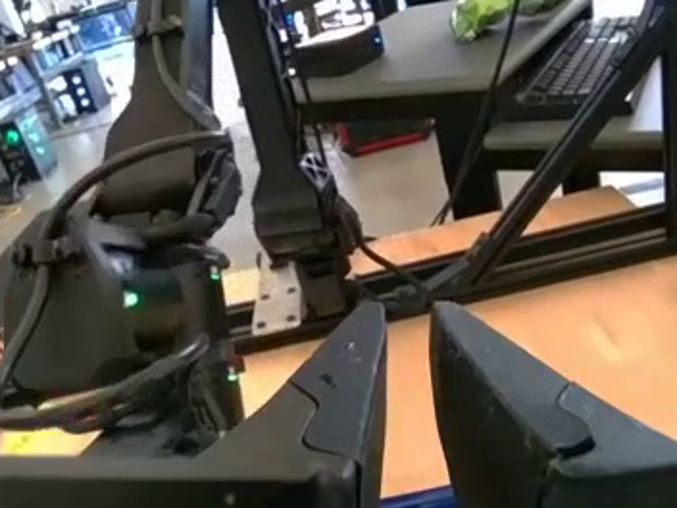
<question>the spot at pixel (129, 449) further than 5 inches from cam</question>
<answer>Yes</answer>
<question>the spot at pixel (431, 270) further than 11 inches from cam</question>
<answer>Yes</answer>
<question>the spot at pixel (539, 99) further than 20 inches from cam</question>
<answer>Yes</answer>
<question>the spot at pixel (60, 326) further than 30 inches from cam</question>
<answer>No</answer>
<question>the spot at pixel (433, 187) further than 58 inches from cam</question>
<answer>Yes</answer>
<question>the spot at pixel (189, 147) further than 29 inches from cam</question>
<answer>No</answer>
